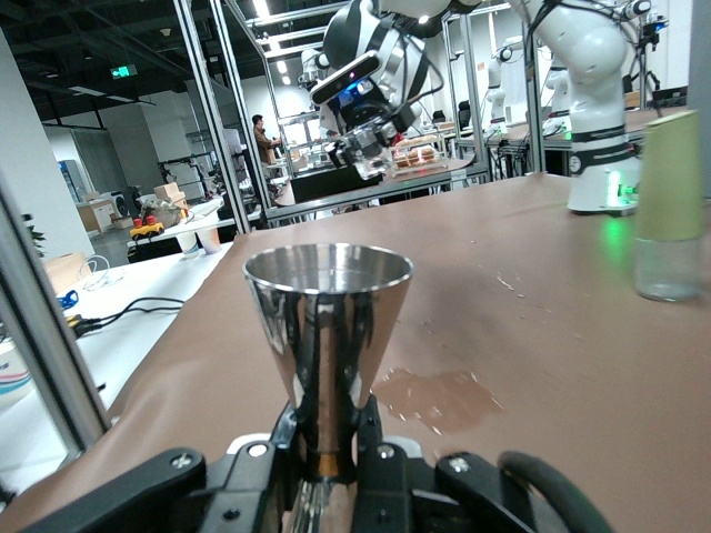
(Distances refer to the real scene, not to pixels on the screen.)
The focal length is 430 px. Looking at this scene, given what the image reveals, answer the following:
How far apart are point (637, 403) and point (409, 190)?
6.295 feet

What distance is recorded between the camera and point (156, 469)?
0.108 m

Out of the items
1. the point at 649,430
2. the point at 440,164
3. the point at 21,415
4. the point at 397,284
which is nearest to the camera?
the point at 397,284

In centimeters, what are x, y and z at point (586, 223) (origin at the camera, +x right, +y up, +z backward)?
(50.2, 10.5, -94.7)

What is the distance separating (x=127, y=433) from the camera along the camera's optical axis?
517 millimetres

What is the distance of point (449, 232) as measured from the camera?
1.104m

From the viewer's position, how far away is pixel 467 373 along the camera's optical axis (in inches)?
19.93

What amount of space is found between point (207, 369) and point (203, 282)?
52.9 centimetres

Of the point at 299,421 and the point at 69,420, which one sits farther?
the point at 69,420

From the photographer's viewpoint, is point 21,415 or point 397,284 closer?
point 397,284

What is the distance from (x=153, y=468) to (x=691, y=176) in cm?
63.1

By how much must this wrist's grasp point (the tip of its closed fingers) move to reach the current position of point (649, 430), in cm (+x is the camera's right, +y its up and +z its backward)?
(26.3, -7.6, -20.7)

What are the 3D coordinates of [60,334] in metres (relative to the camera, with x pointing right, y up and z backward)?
(-0.332, -0.071, -0.475)

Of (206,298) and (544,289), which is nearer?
(544,289)

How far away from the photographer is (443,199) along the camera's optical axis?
5.044 ft

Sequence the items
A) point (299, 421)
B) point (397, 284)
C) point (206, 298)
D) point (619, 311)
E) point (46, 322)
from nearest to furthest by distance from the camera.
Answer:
1. point (397, 284)
2. point (299, 421)
3. point (46, 322)
4. point (619, 311)
5. point (206, 298)

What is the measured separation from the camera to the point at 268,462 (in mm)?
113

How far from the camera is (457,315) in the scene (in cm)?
65.3

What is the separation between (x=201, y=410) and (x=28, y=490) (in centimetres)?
18.5

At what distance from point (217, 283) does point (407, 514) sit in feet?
3.517

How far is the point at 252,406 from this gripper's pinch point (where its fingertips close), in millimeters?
399

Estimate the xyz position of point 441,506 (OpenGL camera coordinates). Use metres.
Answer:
(0.021, -0.059, -0.106)

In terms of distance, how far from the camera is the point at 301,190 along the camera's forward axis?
2253mm

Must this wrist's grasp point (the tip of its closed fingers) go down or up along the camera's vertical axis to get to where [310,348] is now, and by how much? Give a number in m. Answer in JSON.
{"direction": "up", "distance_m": 0.044}

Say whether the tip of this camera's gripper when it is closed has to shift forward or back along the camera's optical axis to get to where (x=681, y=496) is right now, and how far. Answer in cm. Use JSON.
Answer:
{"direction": "forward", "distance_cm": 14.4}

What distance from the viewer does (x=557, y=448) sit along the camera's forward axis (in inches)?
14.68

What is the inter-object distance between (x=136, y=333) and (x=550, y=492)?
936 mm
